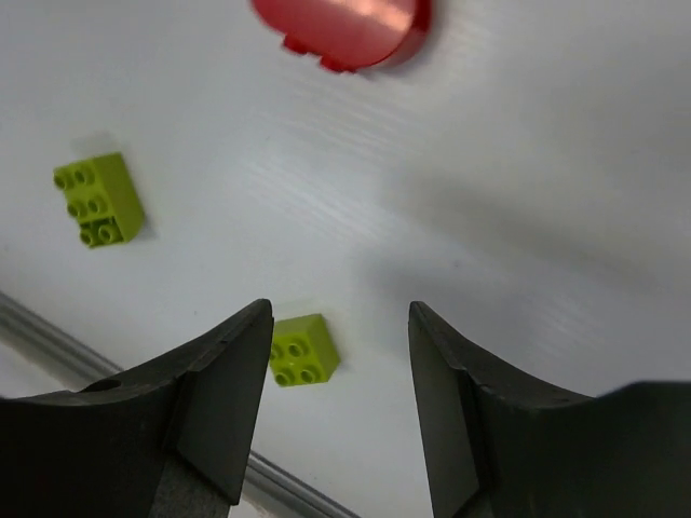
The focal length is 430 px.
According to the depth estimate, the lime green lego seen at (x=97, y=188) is 220 mm from the camera.
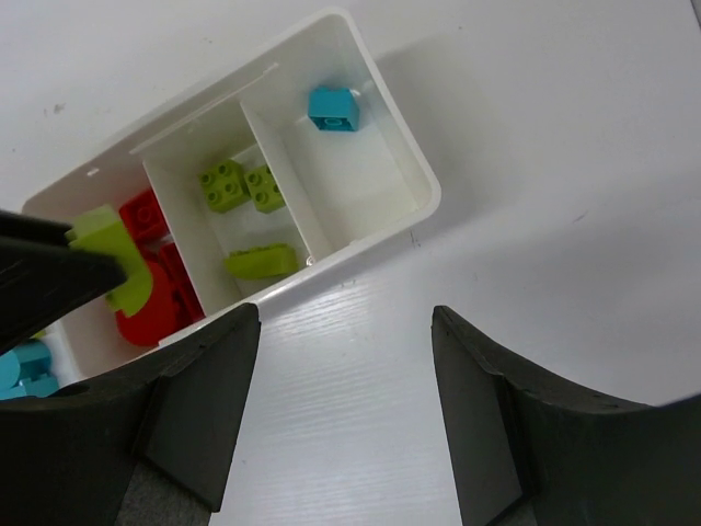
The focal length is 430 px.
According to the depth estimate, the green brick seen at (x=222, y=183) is 343 mm from the camera.
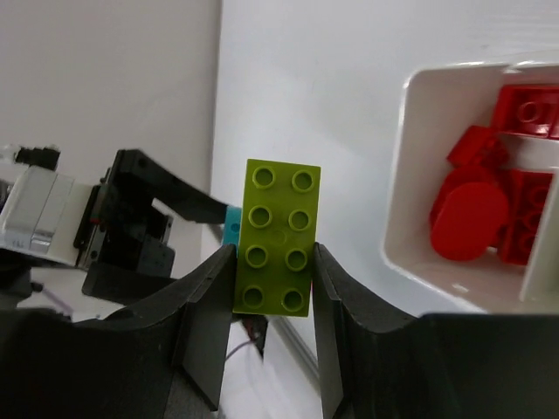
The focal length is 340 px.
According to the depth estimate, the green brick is 143 mm from the camera.
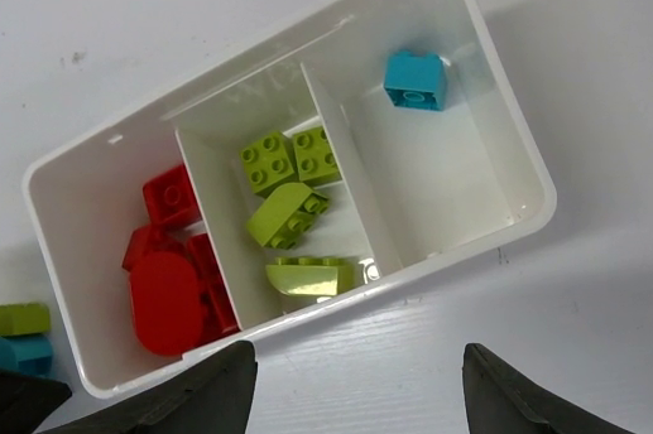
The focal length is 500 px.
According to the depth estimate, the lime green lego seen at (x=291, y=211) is 301 mm from the camera.
